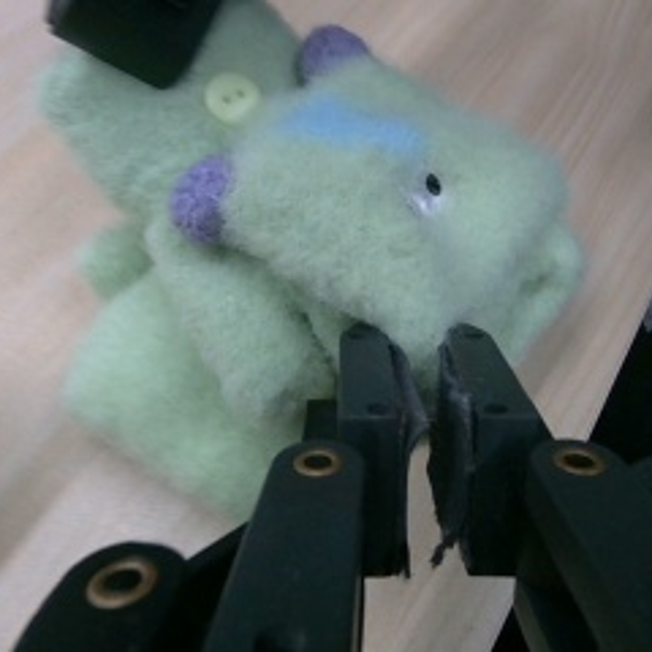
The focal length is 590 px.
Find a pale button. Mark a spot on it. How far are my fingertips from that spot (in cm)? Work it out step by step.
Where the fingertips would meet: pixel (414, 365), depth ≈ 11.4 cm
Pale button: pixel (229, 91), depth ≈ 12.2 cm
Ahead = object depth - fingertip depth = 12.2 - 11.4 = 0.8 cm
Right of the fingertips ≈ -3.7 cm
Down from the fingertips ≈ -5.6 cm
Straight-line distance = sqrt(ahead^2 + right^2 + down^2) = sqrt(0.8^2 + (-3.7)^2 + (-5.6)^2) = 6.8 cm
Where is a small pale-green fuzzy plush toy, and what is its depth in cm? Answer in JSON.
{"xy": [332, 205], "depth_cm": 11.0}
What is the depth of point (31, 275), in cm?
16.3
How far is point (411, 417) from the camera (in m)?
0.09
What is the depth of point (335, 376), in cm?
10.2
